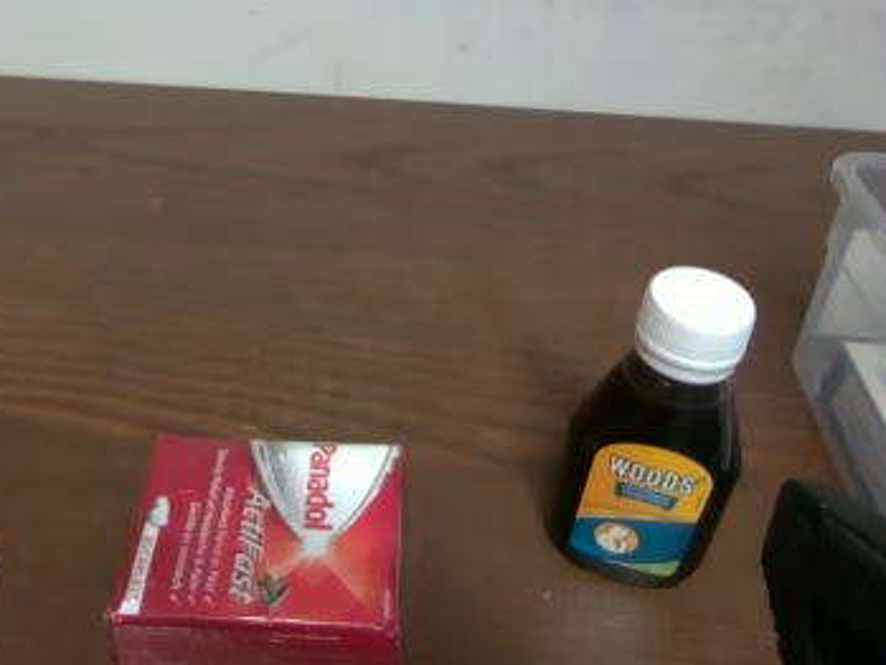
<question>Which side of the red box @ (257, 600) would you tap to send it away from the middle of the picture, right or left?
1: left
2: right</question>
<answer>2: right</answer>
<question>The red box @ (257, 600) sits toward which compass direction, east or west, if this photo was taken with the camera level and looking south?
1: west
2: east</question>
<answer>2: east</answer>
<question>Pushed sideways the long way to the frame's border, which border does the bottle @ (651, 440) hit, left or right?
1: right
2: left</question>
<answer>2: left</answer>
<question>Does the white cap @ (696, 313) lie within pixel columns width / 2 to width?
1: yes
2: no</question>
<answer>1: yes</answer>
